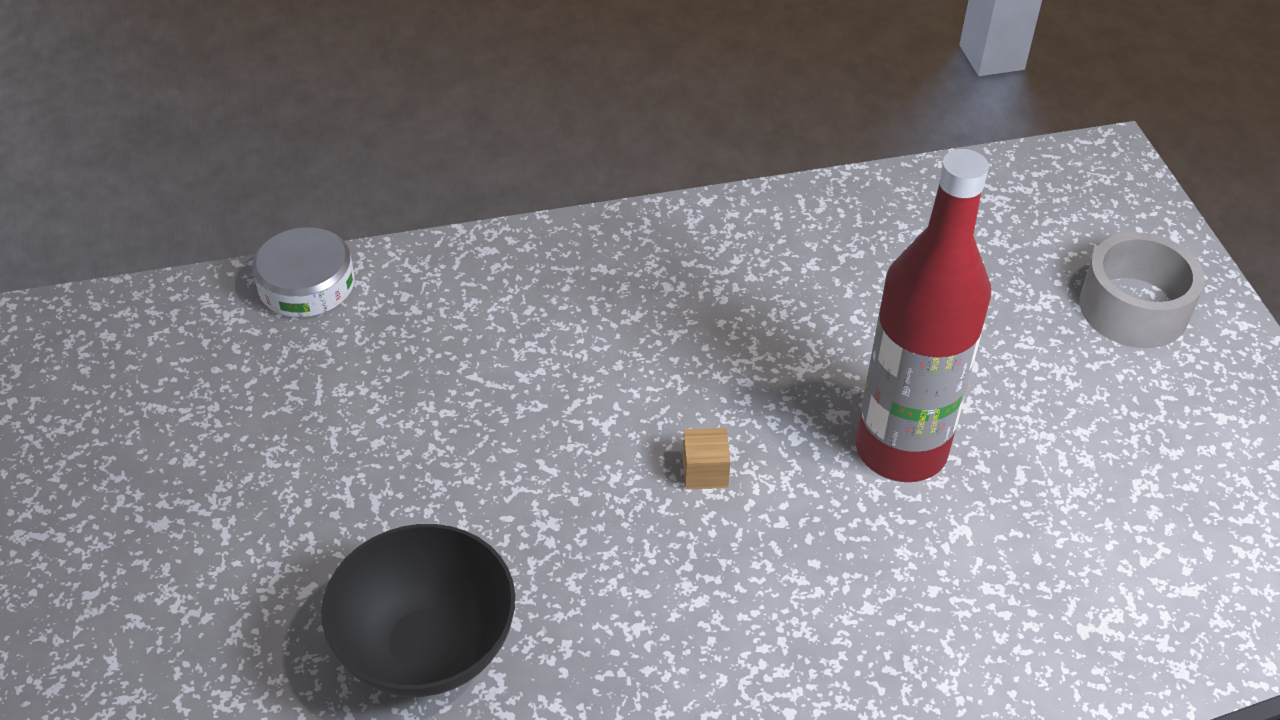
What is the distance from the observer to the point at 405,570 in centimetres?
110.8

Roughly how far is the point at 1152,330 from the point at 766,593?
1.391 feet

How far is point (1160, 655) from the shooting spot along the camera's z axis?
1089 millimetres

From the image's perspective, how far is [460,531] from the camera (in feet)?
3.582

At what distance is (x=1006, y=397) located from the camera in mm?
1252

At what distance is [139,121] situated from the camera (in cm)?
266.8

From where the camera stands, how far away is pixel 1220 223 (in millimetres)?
2515

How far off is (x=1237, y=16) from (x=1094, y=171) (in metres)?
1.703

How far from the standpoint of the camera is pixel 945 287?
1041 mm

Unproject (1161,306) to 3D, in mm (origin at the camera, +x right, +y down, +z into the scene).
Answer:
(439, -45, 1257)

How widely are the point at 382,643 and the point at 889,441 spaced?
0.414m

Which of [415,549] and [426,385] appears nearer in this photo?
[415,549]

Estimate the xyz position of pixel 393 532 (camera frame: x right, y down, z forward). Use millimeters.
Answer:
(-180, 126, 1091)

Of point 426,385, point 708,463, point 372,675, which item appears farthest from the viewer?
point 426,385

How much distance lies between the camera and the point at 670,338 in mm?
1293

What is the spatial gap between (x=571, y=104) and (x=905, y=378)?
5.595ft

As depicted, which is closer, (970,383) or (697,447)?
(697,447)
